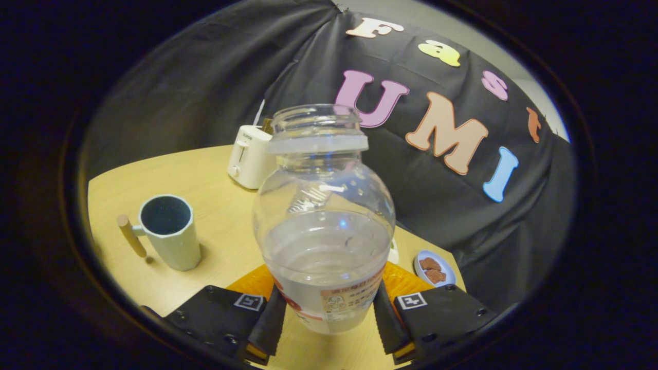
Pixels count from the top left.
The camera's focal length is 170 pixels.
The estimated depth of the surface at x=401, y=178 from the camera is 68 centimeters.
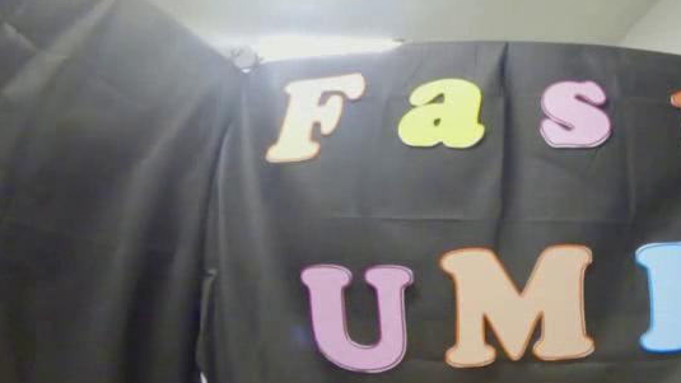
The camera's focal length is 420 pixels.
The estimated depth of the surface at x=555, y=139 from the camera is 97 centimeters.
